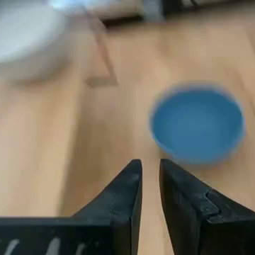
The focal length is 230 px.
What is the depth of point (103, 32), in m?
0.636
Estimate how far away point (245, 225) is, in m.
0.043
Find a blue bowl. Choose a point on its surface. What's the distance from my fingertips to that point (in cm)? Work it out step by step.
Where the fingertips would meet: pixel (155, 170), depth ≈ 11.0 cm
Blue bowl: pixel (196, 124), depth ≈ 40.8 cm
Forward = object depth - fingertip depth = 40.8 - 11.0 = 29.8 cm
Right of the fingertips ≈ 10.1 cm
Down from the fingertips ≈ -2.9 cm
Straight-line distance = √(forward² + right² + down²) = √(29.8² + 10.1² + (-2.9)²) = 31.6 cm
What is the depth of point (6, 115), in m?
0.343
